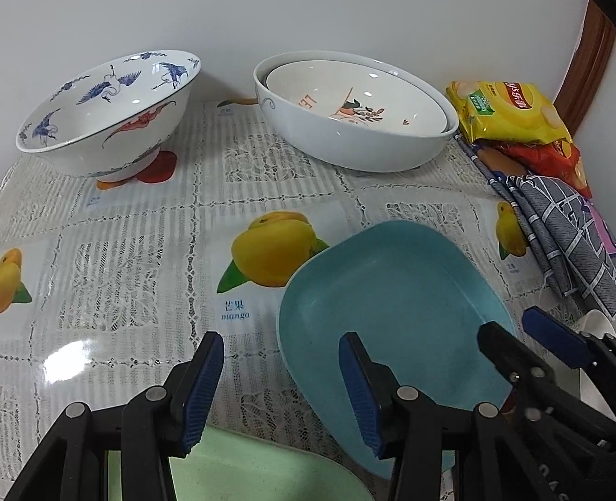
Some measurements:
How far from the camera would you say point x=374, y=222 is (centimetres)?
Roughly 21.3 cm from the viewpoint.
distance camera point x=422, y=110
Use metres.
The depth is 0.264 m.
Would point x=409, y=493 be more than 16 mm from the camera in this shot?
Yep.
